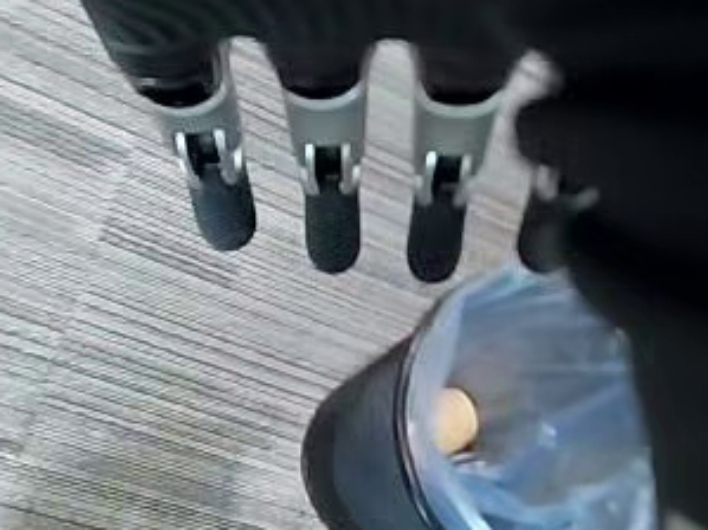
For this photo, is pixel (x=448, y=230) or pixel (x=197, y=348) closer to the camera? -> pixel (x=448, y=230)
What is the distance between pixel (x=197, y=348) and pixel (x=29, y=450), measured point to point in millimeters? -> roughly 140 millimeters
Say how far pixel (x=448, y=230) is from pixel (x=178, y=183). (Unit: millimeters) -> Roughly 496 millimeters in a straight line.
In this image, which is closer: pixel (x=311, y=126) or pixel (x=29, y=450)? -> Pixel (x=311, y=126) is closest.
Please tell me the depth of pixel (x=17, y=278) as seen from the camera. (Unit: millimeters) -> Pixel (x=17, y=278) sits about 590 millimeters away.
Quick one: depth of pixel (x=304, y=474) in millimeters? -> Around 608 millimeters.
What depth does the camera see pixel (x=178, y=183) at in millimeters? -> Looks like 646 millimeters.
